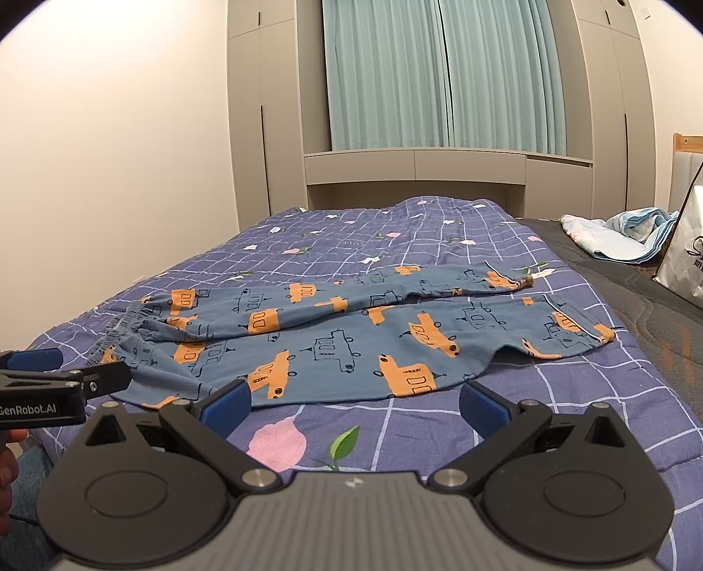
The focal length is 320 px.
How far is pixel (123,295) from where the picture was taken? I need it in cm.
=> 58.8 cm.
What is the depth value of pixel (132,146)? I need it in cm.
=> 122.9 cm.
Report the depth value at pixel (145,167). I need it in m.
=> 1.347 m.
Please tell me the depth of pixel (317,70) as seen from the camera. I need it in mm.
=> 1949 mm.
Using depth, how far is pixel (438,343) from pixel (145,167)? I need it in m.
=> 1.740 m.
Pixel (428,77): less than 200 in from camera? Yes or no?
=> Yes.
